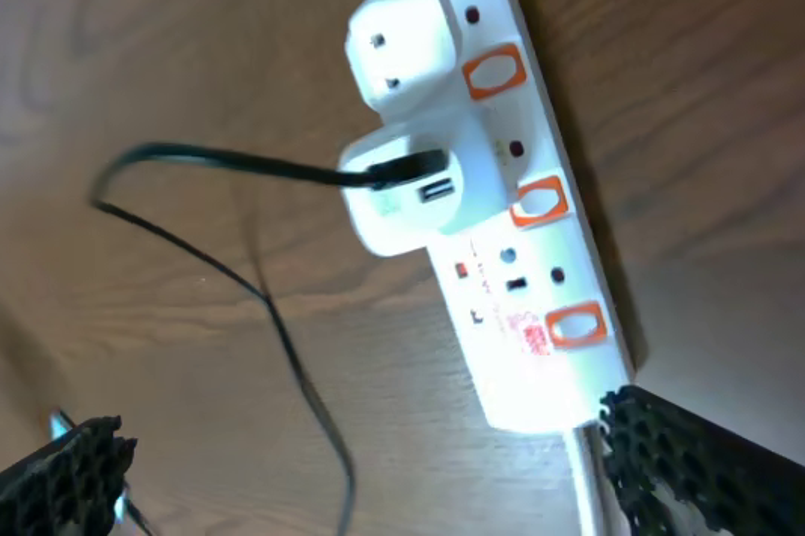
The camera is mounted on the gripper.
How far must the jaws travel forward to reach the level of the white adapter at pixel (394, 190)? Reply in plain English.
For the fingertips to be even with the white adapter at pixel (394, 190), the arm must advance 0.116 m.

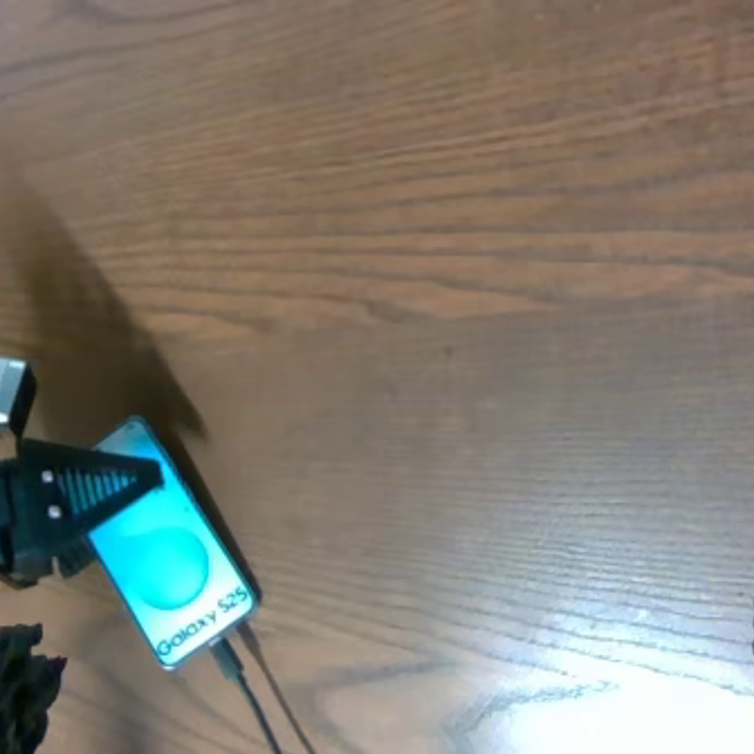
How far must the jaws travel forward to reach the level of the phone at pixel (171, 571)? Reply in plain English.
For the fingertips to be even with the phone at pixel (171, 571), the arm must advance 0.283 m.

